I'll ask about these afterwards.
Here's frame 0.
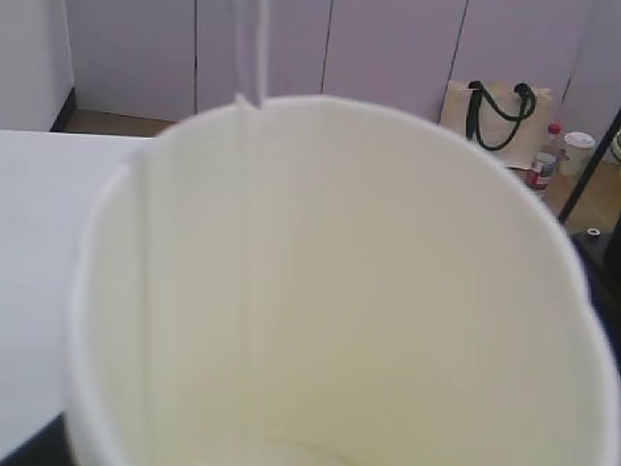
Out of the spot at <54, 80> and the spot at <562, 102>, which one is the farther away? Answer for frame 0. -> the spot at <562, 102>
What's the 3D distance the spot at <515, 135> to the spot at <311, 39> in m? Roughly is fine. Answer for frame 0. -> 0.8 m
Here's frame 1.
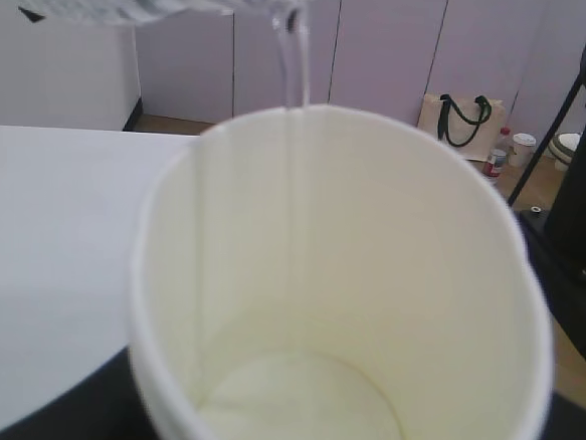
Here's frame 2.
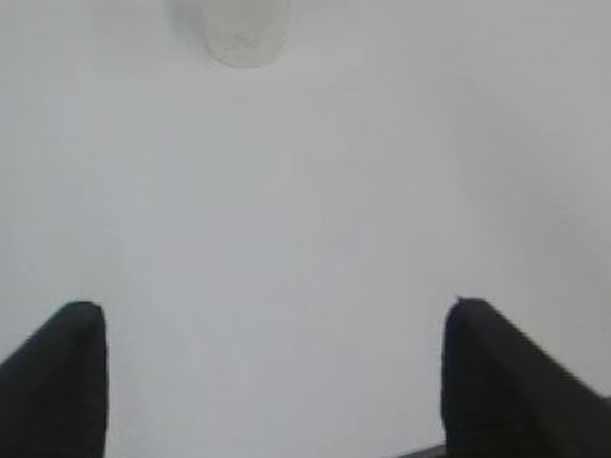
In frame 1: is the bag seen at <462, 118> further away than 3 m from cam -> no
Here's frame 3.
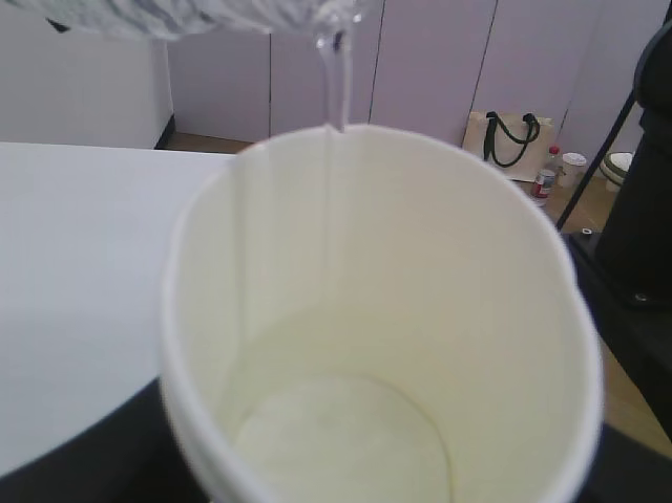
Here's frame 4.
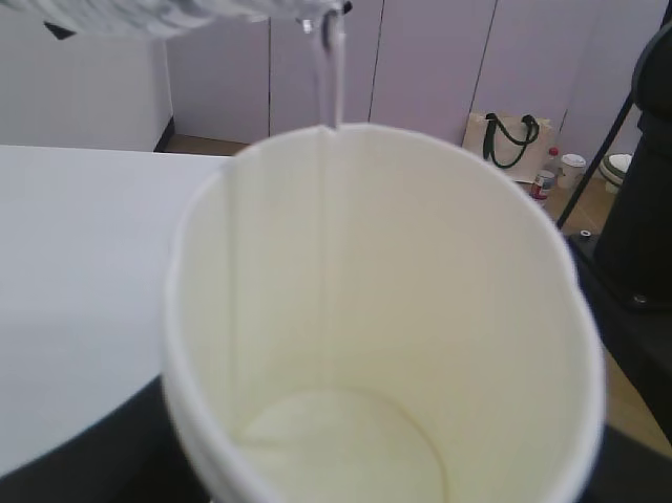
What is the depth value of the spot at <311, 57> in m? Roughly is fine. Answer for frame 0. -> 2.0 m
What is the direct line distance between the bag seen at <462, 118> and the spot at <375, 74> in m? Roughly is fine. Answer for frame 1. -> 0.4 m
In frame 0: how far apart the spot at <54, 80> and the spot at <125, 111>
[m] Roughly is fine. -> 0.3 m
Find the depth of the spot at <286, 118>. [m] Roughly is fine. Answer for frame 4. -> 2.1 m
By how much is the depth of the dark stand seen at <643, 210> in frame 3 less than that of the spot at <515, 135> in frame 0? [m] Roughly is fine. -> 2.0 m
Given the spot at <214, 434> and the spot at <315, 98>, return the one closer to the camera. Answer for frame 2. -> the spot at <214, 434>
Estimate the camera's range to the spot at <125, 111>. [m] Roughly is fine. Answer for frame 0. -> 2.1 m
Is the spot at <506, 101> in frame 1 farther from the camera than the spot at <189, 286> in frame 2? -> yes
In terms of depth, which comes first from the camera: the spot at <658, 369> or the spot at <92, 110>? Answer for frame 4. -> the spot at <658, 369>
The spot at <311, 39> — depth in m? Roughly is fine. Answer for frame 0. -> 2.0 m
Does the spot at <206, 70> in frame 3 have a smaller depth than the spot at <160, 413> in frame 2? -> no
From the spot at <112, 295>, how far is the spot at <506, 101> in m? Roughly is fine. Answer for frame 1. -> 2.2 m
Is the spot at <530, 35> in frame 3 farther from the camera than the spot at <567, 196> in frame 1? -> yes
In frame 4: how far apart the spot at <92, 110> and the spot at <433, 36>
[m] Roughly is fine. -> 1.2 m
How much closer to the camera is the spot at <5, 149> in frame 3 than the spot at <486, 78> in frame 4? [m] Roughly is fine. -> 1.6 m
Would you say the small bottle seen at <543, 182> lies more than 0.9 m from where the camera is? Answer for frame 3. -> yes
